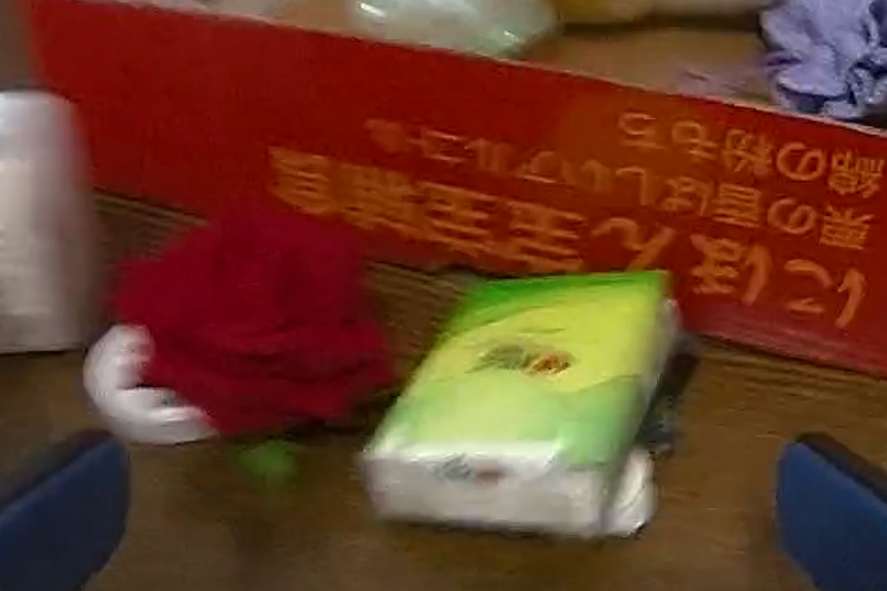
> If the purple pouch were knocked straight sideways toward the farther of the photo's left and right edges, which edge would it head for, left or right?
left
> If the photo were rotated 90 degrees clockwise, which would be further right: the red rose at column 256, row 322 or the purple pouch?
the purple pouch
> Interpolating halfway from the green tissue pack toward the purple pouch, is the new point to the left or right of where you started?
right
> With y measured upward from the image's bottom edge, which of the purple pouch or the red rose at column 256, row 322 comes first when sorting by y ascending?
the red rose
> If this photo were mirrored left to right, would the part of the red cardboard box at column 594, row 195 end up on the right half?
no
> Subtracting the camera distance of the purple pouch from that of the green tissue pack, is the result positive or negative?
negative
